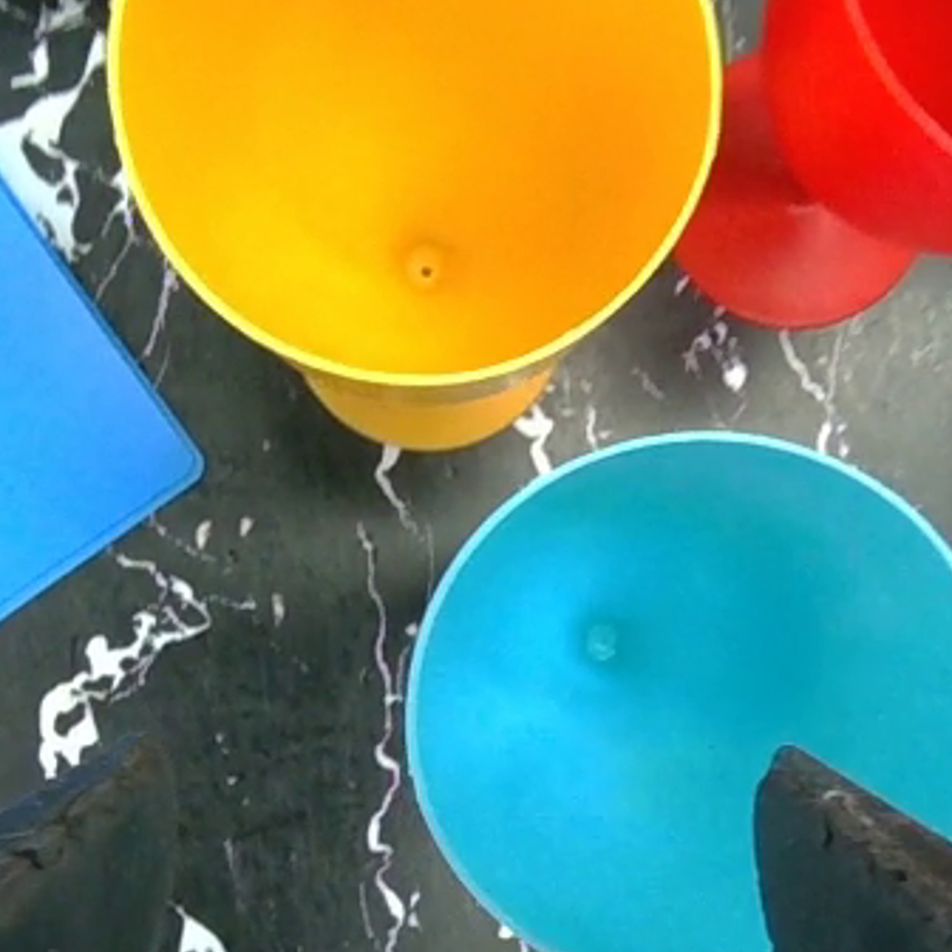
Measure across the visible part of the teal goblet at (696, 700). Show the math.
Physical size ≈ 8.3 cm
Edge pixels: (460, 877), (930, 526)
Size in the image = sqrt((930 - 460)^2 + (877 - 526)^2) = 587 px
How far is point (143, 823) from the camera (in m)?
0.135
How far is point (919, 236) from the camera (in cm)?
21.2
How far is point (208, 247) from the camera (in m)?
0.186
